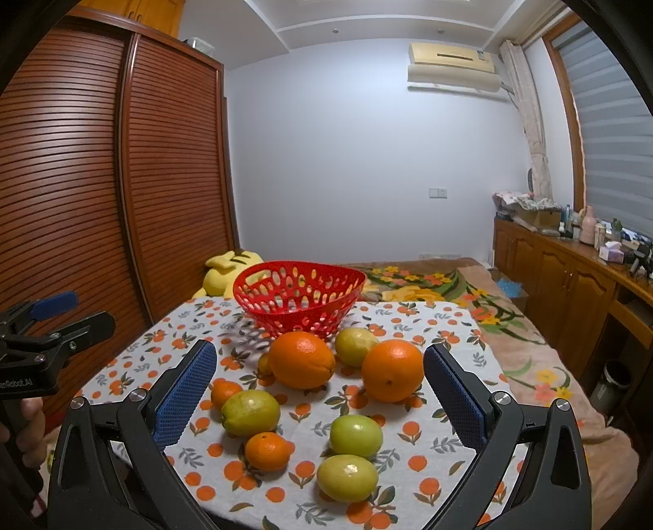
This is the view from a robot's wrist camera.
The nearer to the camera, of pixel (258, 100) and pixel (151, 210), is pixel (151, 210).
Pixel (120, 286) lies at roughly 72.7 cm from the camera.
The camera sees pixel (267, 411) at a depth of 23.3 cm.
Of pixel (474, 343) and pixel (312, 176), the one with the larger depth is pixel (312, 176).
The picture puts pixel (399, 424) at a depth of 24.6 cm.
